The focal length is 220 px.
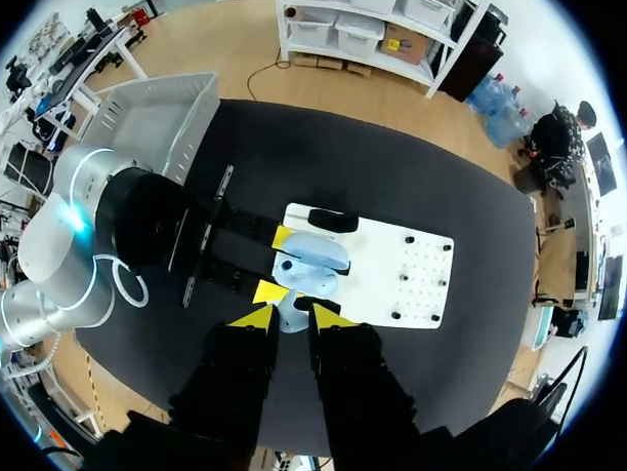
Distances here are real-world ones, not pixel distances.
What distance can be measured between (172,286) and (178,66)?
2.129 m

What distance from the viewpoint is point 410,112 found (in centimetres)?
123.5

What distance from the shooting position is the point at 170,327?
0.940ft

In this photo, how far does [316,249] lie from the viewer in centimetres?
14.5

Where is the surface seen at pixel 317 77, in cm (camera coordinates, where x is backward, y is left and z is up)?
(-123.8, -4.2, 111.3)

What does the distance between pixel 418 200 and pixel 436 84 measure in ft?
4.917

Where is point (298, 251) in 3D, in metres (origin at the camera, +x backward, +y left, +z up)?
(-0.149, 0.010, -0.011)

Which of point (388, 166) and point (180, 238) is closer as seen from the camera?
point (180, 238)

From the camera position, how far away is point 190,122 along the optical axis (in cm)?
26.5

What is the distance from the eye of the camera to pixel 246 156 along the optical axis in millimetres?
337

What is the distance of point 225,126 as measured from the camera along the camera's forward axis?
0.342 metres

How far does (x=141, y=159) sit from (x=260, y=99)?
1.139m

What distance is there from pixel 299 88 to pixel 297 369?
1.512m

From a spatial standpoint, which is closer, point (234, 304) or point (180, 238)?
point (180, 238)

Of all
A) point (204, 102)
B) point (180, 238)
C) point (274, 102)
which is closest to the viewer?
point (180, 238)

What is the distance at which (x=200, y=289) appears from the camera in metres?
0.301

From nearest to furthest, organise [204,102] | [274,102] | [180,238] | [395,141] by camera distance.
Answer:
[180,238]
[204,102]
[395,141]
[274,102]

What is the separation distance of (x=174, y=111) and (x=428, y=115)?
1.581 metres

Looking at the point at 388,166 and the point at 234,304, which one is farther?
the point at 388,166

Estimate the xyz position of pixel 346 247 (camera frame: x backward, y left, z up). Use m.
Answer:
(-0.318, -0.049, -0.018)

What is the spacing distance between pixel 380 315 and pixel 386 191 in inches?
7.84

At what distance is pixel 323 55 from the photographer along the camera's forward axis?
47.85 inches

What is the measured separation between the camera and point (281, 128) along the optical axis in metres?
0.347
